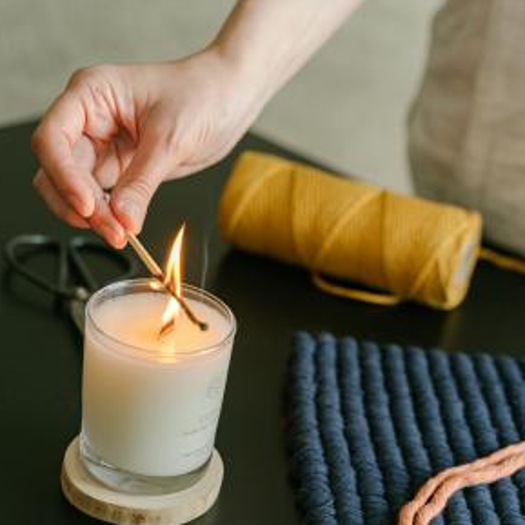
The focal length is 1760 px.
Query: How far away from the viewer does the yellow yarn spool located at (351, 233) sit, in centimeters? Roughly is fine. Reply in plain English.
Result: The camera is separated from the yellow yarn spool located at (351, 233) by 111 cm.
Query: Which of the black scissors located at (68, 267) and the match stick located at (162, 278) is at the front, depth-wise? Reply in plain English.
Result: Between the black scissors located at (68, 267) and the match stick located at (162, 278), the lens is nearest to the match stick.
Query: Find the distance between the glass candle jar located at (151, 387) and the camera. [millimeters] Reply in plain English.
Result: The glass candle jar located at (151, 387) appears at a camera distance of 831 mm.
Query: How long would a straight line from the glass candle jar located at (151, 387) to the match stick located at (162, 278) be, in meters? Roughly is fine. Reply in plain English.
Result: Between the glass candle jar located at (151, 387) and the match stick located at (162, 278), the distance is 0.06 m.
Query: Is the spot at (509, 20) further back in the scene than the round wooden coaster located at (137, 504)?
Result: Yes.
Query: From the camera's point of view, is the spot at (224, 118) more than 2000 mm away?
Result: No.
